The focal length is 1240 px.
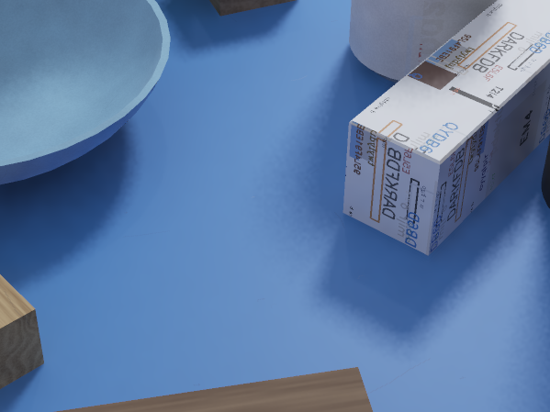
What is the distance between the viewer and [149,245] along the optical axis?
0.445m

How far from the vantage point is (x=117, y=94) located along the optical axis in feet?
1.623

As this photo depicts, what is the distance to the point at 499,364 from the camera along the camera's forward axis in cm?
40.5

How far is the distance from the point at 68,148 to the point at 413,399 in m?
0.147

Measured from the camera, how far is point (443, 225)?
44.2 centimetres

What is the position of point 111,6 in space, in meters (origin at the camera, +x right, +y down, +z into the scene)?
(-0.068, -0.083, 0.520)

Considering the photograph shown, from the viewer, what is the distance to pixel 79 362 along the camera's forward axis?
403mm

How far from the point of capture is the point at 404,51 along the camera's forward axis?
0.504 metres

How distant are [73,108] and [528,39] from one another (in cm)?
18.1

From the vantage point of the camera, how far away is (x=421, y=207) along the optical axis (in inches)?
16.97

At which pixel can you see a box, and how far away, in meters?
(459, 120), 0.432 meters

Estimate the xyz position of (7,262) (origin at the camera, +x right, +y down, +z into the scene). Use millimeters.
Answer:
(-94, 20, 438)

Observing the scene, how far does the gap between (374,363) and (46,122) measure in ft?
0.568

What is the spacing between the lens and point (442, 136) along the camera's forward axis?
42.5 cm
